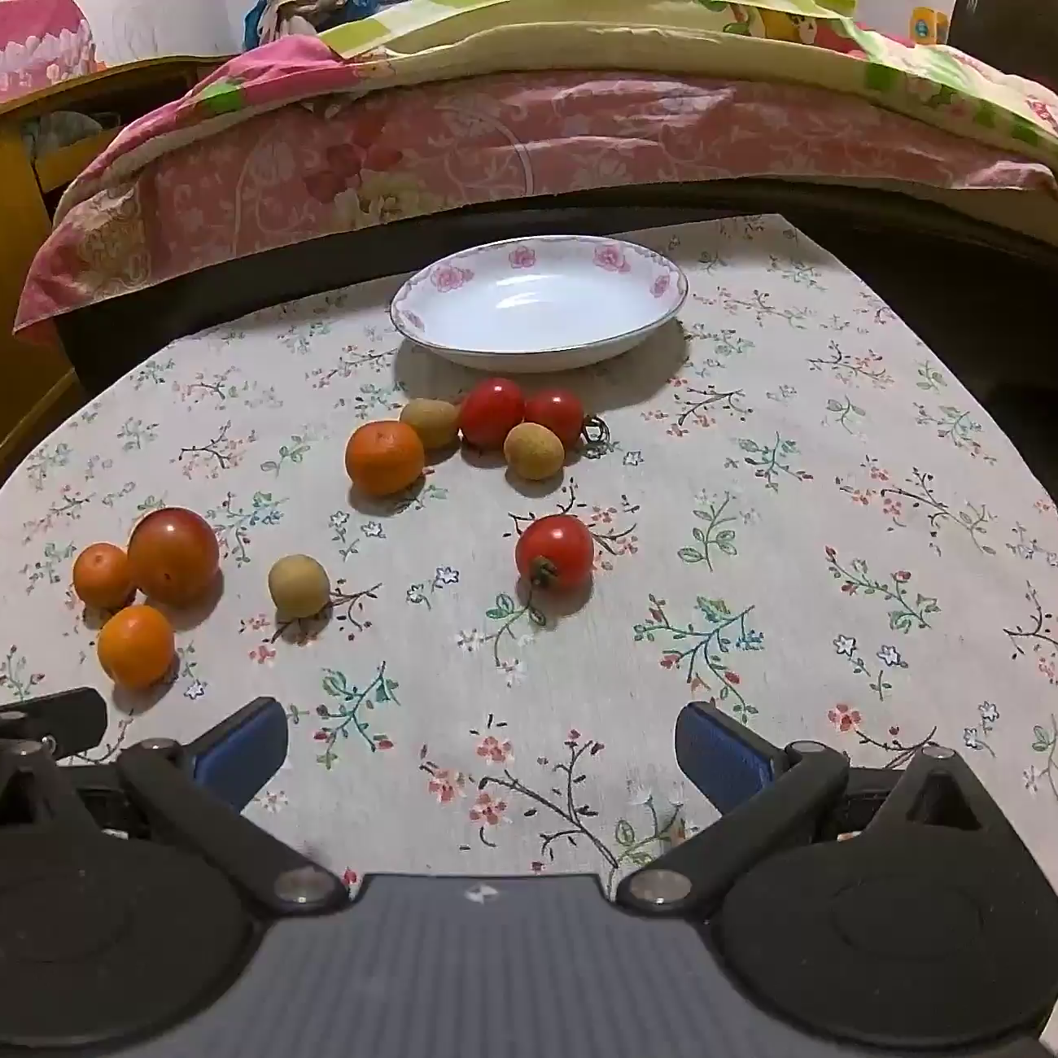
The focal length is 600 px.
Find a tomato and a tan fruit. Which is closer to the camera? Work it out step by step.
Tomato: at (554, 553), depth ≈ 21.6 cm
Tan fruit: at (536, 453), depth ≈ 26.2 cm
Comparison: 21.6 < 26.2
Closer to the camera: tomato
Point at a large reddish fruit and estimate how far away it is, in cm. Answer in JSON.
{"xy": [174, 545], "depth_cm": 23.0}
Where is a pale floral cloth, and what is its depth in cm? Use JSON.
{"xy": [830, 553], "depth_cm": 21.9}
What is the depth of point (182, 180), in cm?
39.7
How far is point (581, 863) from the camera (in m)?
0.16
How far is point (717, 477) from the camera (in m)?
0.26
